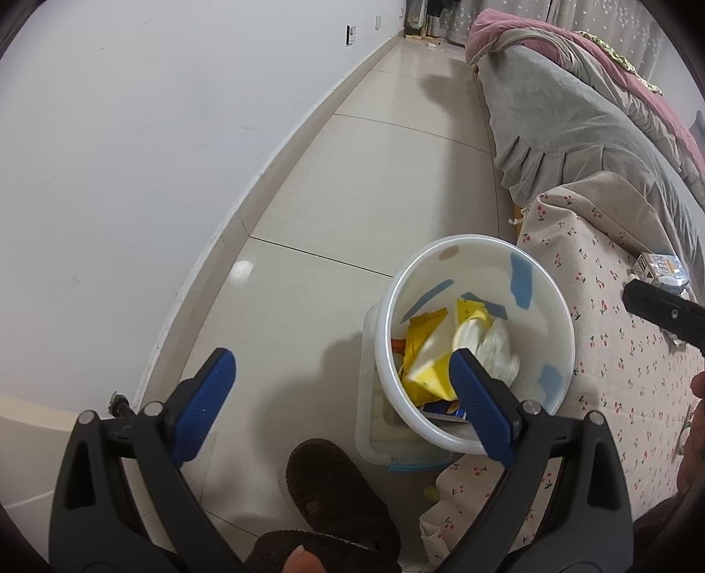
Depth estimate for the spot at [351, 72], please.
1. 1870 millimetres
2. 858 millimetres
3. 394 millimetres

2

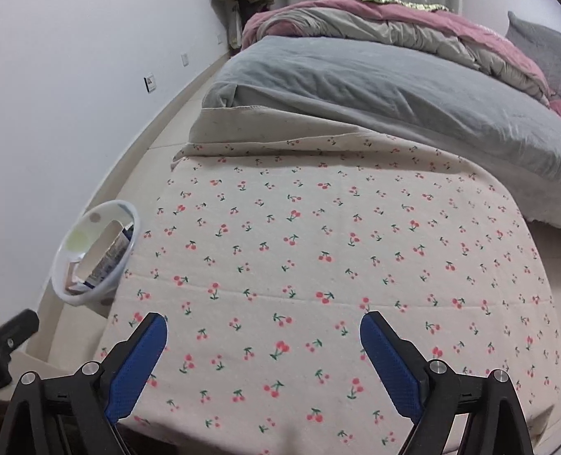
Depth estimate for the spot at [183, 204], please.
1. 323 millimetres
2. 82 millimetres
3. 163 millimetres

1

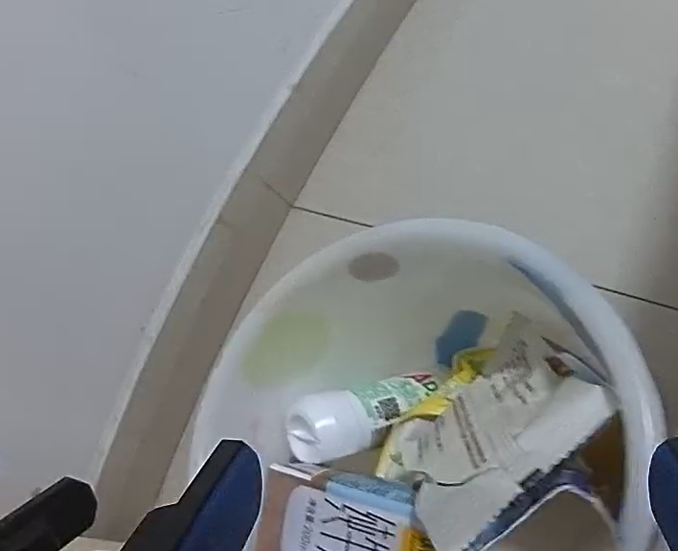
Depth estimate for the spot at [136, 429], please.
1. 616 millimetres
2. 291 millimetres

1

